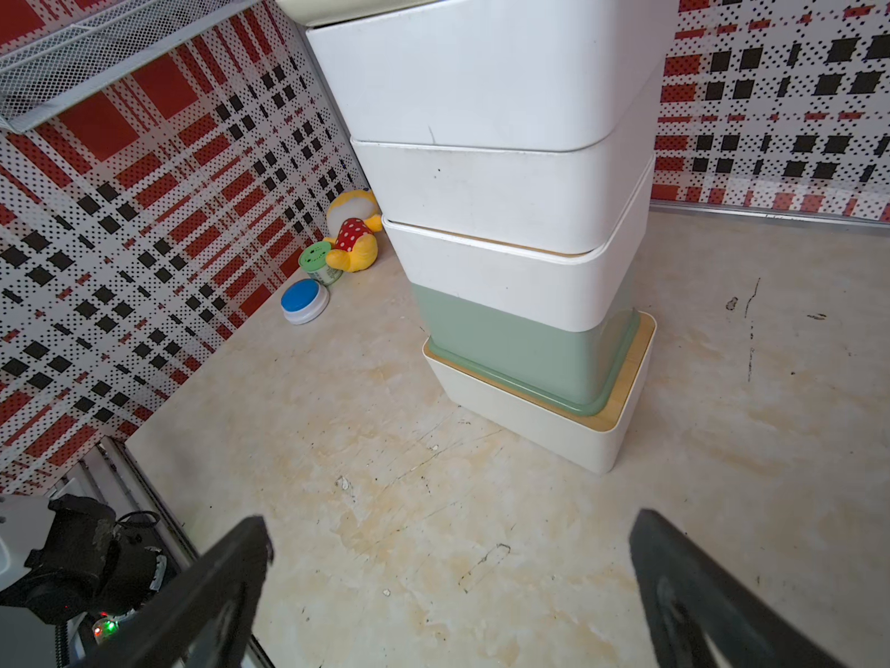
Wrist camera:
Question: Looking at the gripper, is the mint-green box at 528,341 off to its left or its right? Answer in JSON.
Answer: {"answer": "right"}

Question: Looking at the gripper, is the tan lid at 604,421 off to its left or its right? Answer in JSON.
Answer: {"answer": "right"}

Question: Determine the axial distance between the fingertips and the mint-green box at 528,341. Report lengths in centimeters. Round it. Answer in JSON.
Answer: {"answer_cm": 20}

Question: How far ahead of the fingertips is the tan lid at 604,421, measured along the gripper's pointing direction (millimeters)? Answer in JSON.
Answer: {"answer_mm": 187}

